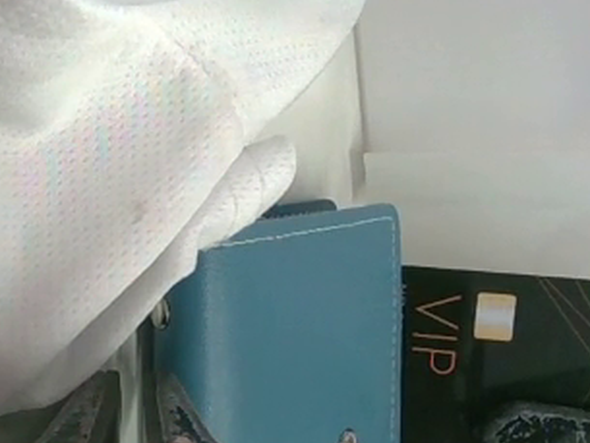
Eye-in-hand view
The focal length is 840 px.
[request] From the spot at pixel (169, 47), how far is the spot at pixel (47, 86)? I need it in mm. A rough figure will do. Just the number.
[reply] 22
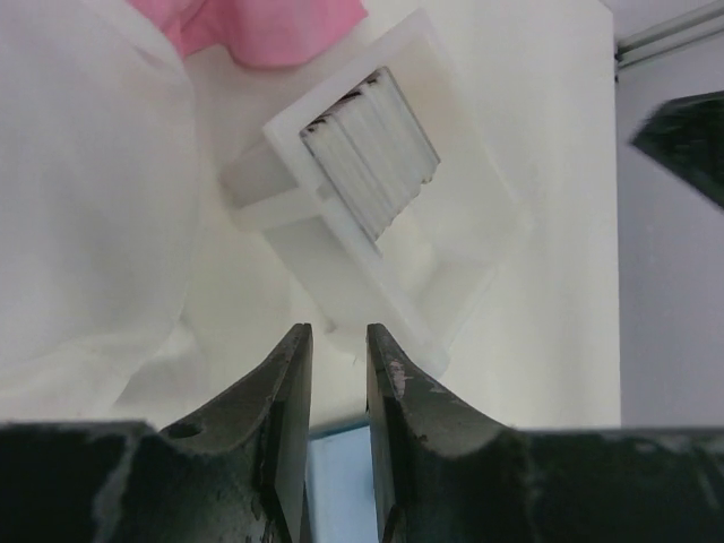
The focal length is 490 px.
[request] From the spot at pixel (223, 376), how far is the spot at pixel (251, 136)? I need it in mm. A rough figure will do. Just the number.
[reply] 129
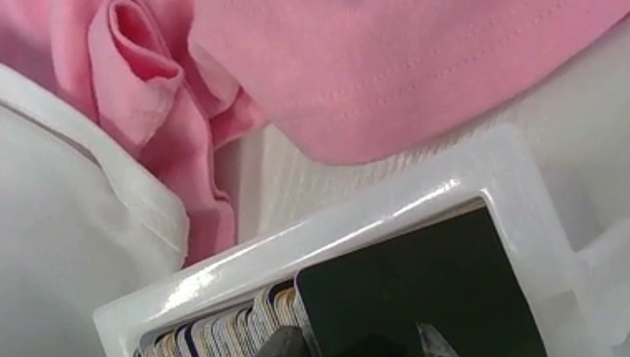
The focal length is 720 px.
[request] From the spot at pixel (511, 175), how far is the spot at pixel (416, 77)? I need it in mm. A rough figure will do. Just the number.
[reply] 72
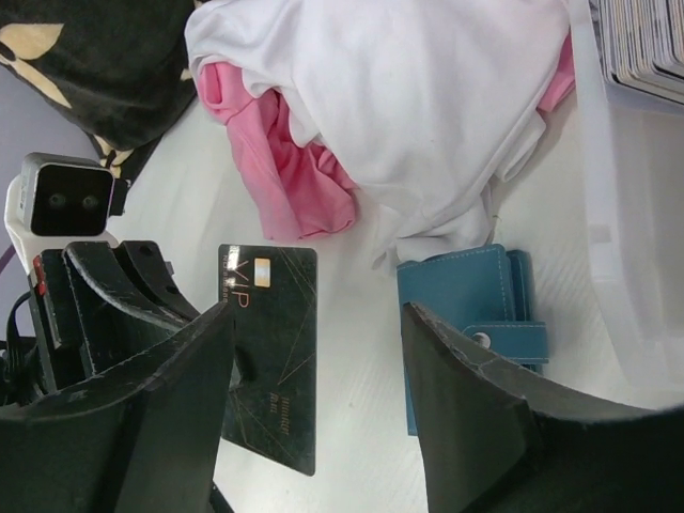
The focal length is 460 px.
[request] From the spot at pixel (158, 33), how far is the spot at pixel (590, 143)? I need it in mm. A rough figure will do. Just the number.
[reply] 478
